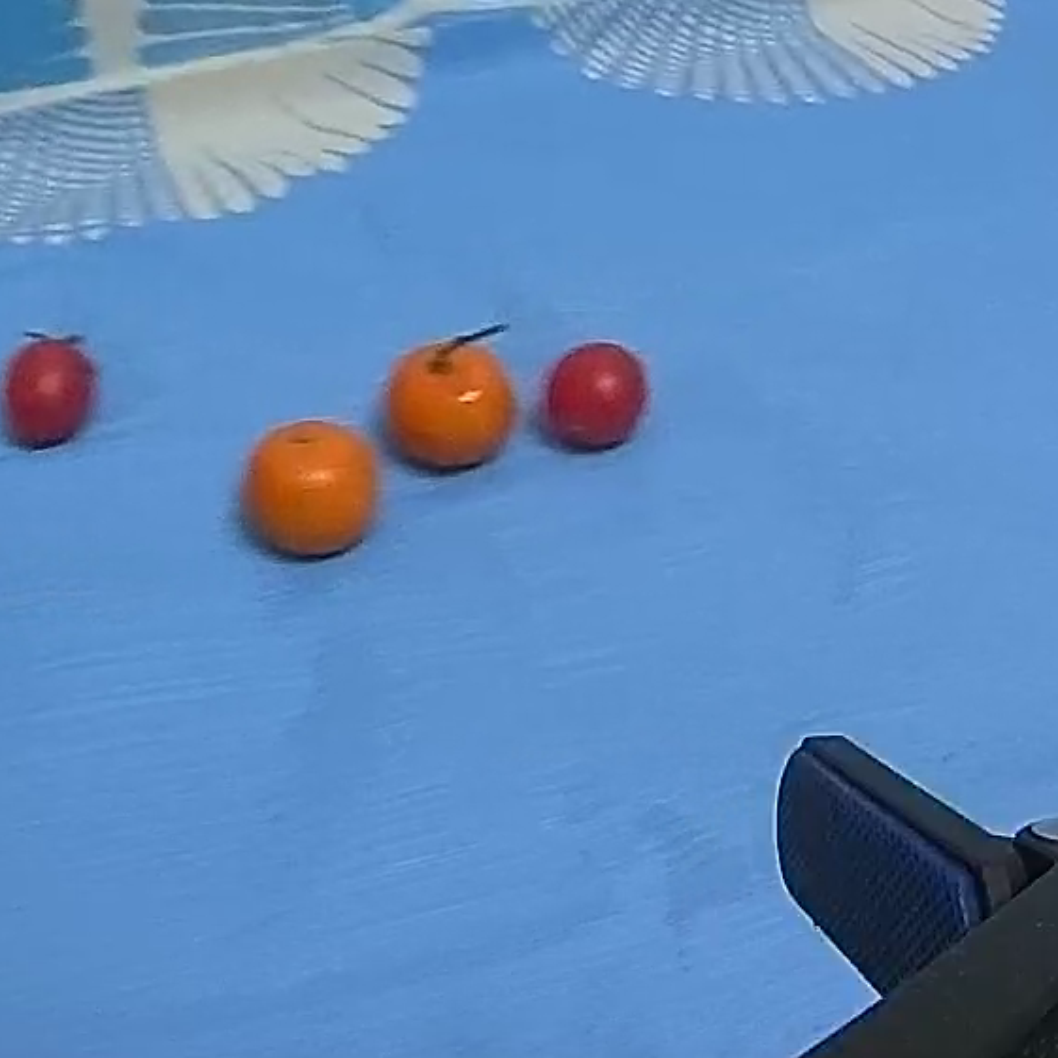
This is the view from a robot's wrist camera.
Locate an orange with one point. If something is missing from the image, reply "not visible". (310, 487)
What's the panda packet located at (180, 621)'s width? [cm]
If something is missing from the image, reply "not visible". not visible
